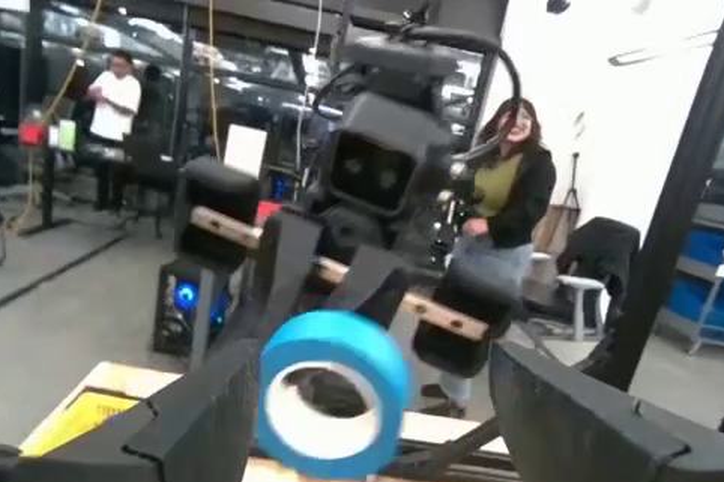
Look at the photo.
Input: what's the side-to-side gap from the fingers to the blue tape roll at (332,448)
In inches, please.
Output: Left by 0.4 inches.
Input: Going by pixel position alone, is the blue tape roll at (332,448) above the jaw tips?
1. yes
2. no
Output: 2.
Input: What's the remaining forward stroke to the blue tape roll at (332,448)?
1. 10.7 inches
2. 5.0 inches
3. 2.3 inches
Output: 3.
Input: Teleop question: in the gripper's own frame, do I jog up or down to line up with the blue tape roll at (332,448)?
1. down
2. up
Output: 1.
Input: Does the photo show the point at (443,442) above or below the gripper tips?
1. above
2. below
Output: 2.
